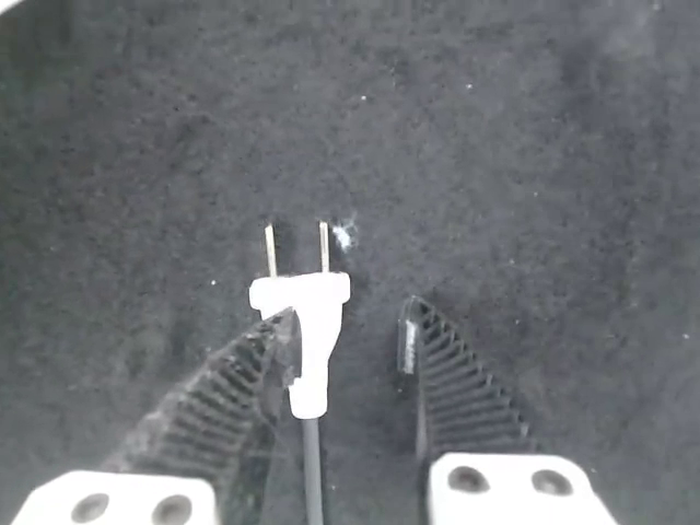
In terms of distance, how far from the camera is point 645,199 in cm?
12.7

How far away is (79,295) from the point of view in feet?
0.394

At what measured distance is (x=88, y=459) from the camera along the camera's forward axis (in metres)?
0.131

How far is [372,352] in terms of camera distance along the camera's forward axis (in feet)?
0.428

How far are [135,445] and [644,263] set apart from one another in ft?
0.418

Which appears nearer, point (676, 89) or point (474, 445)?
point (474, 445)

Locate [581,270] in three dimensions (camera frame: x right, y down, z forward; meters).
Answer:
(0.062, 0.004, 0.130)

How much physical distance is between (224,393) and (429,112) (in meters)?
0.077

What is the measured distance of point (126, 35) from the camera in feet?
0.351

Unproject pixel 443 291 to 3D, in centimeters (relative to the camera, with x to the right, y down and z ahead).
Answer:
(2.6, 0.9, 12.8)

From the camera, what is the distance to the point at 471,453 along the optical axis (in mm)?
83

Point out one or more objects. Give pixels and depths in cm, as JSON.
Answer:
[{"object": "white two-prong plug", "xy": [304, 313], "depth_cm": 11.7}]

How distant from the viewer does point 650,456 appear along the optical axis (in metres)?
0.147

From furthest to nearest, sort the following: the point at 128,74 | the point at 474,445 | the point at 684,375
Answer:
the point at 684,375, the point at 128,74, the point at 474,445

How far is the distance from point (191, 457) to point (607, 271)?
0.110 meters

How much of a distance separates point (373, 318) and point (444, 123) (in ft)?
0.169

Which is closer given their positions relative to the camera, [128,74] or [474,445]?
[474,445]

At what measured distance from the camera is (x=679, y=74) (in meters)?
0.120
